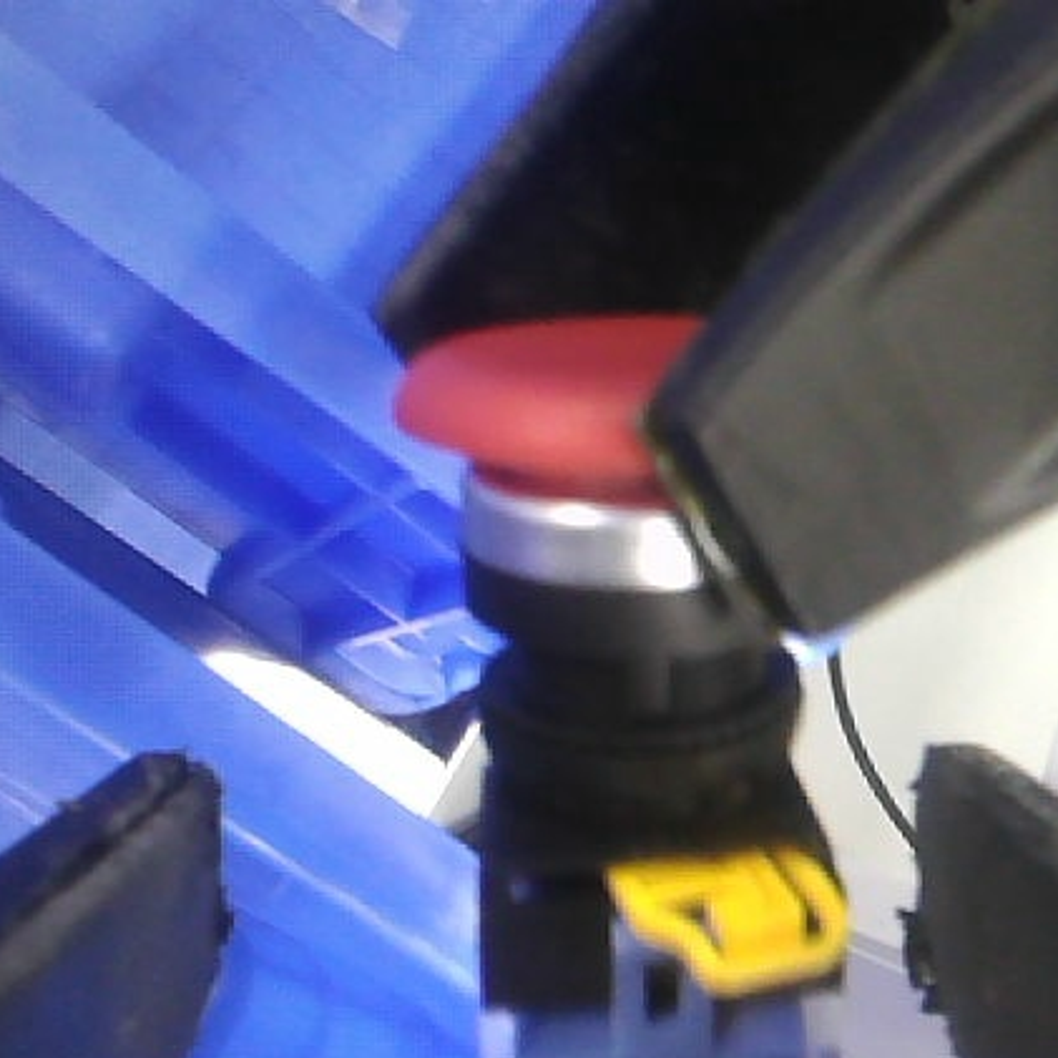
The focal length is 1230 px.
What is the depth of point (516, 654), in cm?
10.0
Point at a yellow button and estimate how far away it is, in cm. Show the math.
Position in the image: (752, 918)
Edge pixels: (636, 933), (849, 913)
Span in the image = √((849 − 636)² + (933 − 913)²) = 214 px
True span ≈ 1.6 cm
Distance = focal length × true span / span in the image = 1230 × 1.6 / 214 = 9.2 cm
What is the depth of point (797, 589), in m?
0.087
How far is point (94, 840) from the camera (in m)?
0.091
